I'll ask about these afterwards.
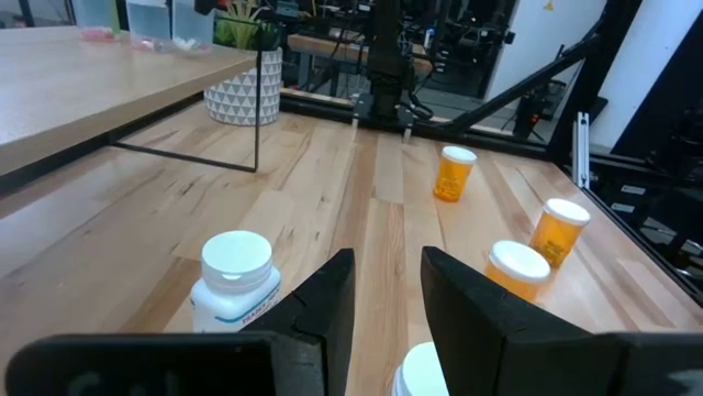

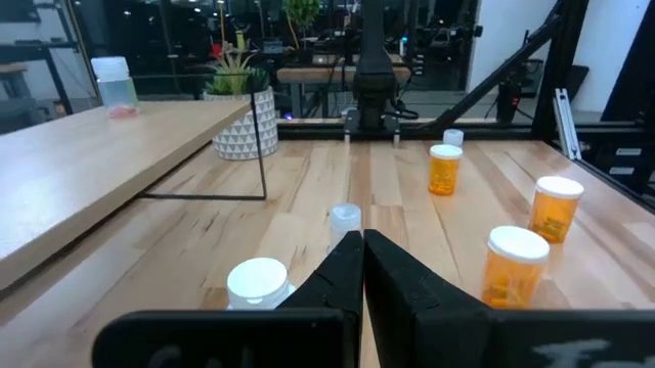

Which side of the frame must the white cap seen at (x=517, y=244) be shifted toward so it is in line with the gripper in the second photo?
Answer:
Left
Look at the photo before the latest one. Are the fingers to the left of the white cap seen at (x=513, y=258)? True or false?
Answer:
True
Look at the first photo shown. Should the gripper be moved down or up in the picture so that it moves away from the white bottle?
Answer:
Up
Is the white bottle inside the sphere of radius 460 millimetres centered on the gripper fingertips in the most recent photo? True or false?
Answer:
True
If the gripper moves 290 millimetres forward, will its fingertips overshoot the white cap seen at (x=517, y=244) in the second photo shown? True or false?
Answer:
True
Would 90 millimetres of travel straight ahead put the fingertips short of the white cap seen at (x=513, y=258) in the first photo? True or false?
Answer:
True
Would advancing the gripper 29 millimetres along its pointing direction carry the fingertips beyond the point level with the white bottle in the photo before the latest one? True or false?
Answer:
False
